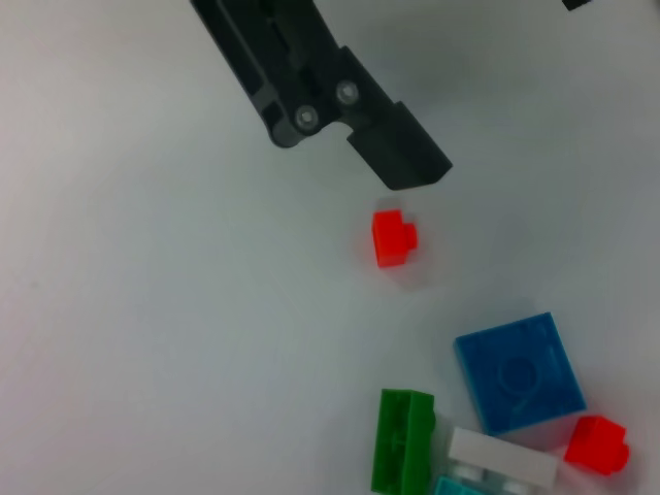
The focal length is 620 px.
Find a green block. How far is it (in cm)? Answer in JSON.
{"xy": [402, 454], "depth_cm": 19.4}
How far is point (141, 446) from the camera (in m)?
0.204
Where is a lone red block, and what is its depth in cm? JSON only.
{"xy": [392, 237], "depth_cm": 20.7}
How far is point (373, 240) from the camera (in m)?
0.219
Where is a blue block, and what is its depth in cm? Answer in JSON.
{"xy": [518, 372], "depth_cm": 19.8}
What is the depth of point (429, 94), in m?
0.235
